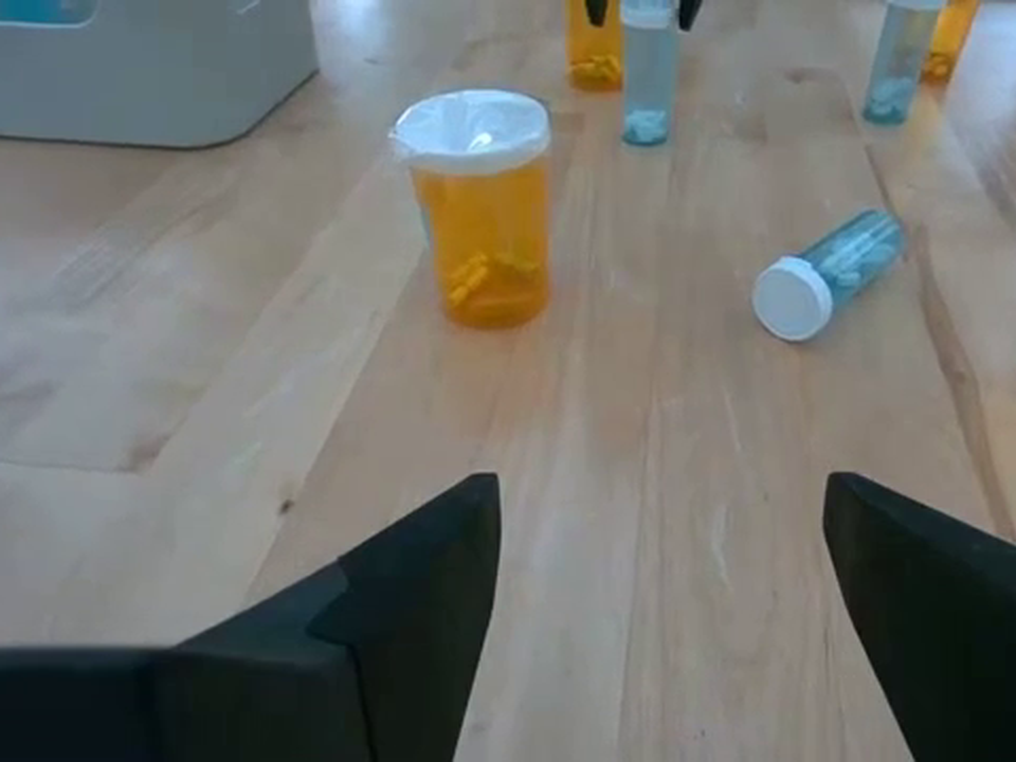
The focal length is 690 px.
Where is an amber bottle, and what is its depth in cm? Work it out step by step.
Location: (477, 202)
Endpoints: (470, 89), (470, 324)
Apparent size = 324 − 89 = 235 px
Physical size ≈ 7.4 cm
Depth = focal length × physical size ÷ apparent size = 690 × 7.4 ÷ 235 = 21.7 cm
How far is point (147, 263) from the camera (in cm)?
26.4
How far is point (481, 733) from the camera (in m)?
0.144
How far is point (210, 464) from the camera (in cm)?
19.4
